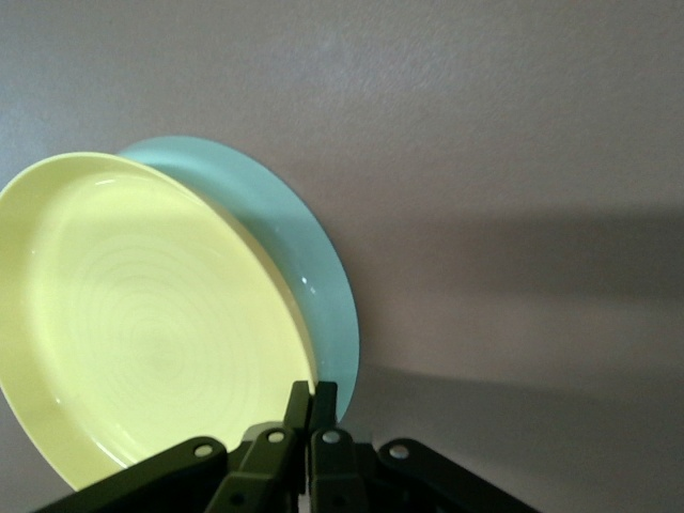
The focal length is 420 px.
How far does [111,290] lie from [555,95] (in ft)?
0.65

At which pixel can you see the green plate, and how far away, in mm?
[322, 290], 174 mm

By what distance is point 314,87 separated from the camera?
0.16 m

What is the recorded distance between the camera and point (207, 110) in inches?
7.01

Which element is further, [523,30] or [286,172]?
[286,172]

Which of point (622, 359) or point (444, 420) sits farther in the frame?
point (444, 420)

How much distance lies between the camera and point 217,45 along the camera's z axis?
17.0 cm

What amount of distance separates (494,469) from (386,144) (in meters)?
0.14

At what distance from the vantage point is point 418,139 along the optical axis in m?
0.15

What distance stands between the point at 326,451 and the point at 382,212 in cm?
8.9

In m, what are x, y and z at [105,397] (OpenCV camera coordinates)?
(-0.124, 0.072, 0.212)

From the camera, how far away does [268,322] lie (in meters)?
0.17

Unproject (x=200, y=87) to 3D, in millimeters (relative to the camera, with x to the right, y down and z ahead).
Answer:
(-62, -74, 177)

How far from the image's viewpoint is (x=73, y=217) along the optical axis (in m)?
0.18

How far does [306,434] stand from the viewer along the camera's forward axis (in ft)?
0.41

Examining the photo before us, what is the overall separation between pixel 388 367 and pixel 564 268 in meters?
0.08

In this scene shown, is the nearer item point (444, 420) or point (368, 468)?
point (368, 468)

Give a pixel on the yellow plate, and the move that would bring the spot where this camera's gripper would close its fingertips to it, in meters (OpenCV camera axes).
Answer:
[150,320], offset (-0.079, -0.031, 0.026)

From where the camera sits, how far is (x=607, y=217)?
0.14 meters
